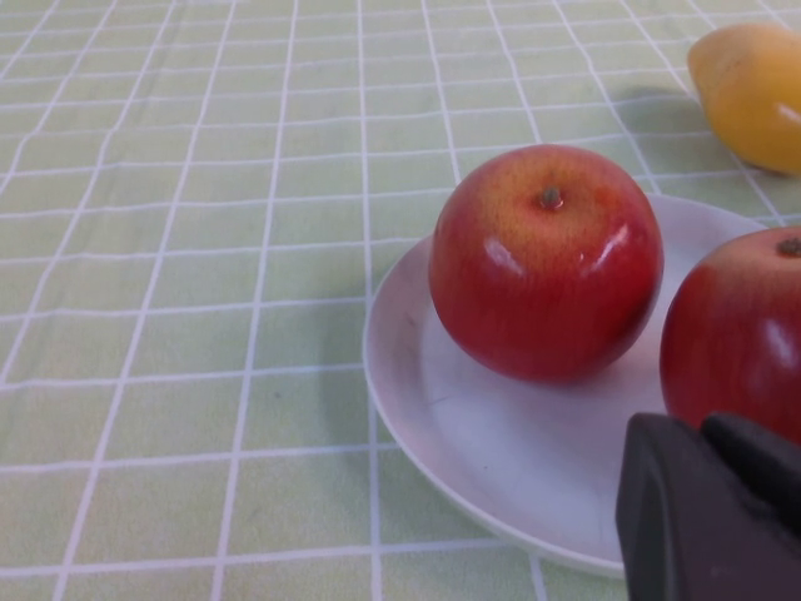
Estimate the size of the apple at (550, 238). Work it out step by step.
Actual size ≈ 7.9 cm
Edges: (523, 378), (569, 147)
Apparent size = √((569 − 523)² + (378 − 147)²) = 236 px
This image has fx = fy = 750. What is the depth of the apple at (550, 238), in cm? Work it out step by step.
Depth = focal length × actual size / apparent size = 750 × 7.9 / 236 = 25.1 cm
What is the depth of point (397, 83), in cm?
47.9
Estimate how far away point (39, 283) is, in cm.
34.5
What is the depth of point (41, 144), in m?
0.440
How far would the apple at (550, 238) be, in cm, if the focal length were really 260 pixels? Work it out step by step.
Depth = focal length × actual size / apparent size = 260 × 7.9 / 236 = 8.7 cm
